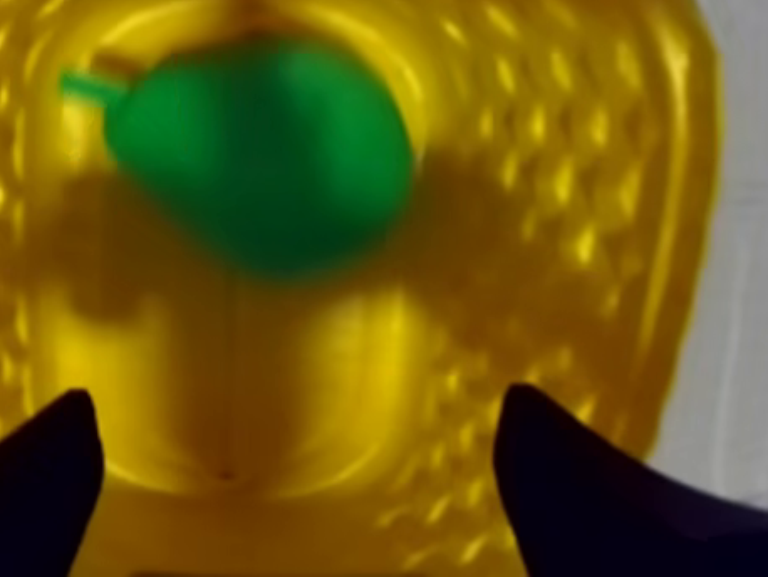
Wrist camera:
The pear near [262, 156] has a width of 8.4 centimetres.
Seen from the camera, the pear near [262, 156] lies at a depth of 19.1 centimetres.
